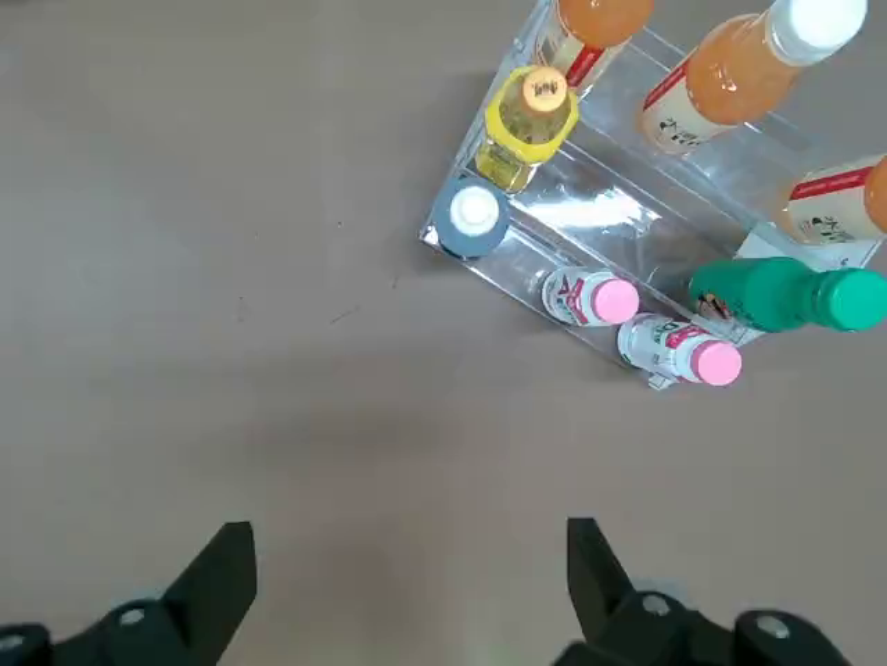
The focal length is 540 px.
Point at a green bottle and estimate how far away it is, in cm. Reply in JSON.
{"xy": [785, 296], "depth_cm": 42.5}
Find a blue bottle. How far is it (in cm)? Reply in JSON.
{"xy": [470, 222], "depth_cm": 43.6}
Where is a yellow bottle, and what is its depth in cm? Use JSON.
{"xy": [527, 125], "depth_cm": 36.7}
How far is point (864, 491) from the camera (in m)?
0.689
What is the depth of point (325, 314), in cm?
66.5
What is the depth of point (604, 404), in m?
0.678
